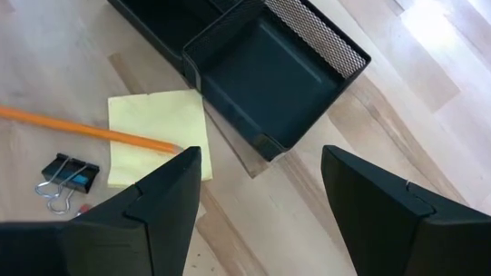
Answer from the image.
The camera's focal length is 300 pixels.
### Viewed upside down, would the orange pencil located at x=70, y=123 look lower in the photo than the small clip located at x=65, y=175?
Yes.

### In photo terms, if a rope tied to the small clip located at x=65, y=175 is pulled leftwards, does the small clip located at x=65, y=175 move toward the centre or away from the centre?
Away from the centre.

